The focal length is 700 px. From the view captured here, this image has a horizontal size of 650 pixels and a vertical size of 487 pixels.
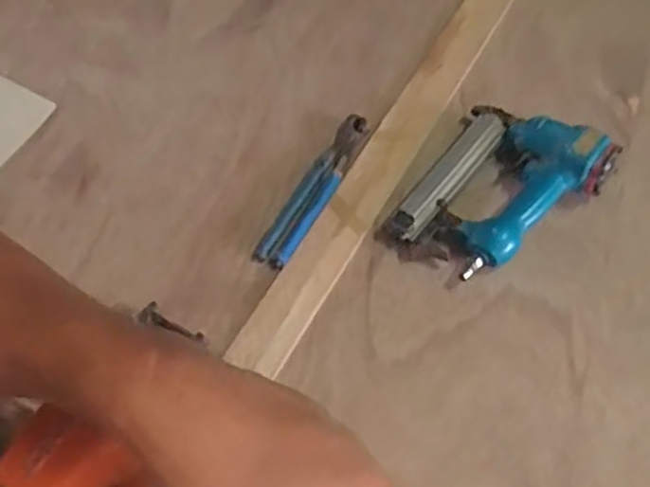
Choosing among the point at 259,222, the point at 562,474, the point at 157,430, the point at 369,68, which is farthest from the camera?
the point at 369,68

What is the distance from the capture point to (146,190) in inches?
32.53

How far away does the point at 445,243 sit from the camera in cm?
74.0

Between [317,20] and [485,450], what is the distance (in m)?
0.619

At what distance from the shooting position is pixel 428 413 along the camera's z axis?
0.649 meters

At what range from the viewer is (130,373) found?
258 mm

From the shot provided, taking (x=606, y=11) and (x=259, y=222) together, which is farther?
(x=606, y=11)

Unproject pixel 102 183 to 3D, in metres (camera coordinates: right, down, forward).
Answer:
(-0.267, -0.072, 0.836)

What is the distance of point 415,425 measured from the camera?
0.641 m

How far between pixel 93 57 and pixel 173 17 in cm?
12.3

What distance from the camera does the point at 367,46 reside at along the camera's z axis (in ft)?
3.012

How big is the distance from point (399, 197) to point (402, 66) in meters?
0.195

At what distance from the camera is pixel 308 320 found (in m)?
0.716

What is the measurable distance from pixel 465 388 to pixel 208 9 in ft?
2.038

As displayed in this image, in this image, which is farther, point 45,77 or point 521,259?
point 45,77

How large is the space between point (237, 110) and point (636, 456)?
0.572 m

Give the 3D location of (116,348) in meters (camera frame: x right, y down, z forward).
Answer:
(-0.079, 0.039, 0.262)

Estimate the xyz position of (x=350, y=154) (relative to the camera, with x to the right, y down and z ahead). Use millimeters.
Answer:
(30, -104, 818)

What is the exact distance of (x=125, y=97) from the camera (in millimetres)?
881

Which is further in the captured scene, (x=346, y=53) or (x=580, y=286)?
(x=346, y=53)

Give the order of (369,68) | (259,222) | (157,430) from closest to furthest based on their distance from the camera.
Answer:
(157,430) < (259,222) < (369,68)

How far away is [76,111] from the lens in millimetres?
887

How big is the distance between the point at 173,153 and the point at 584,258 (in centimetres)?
48.3
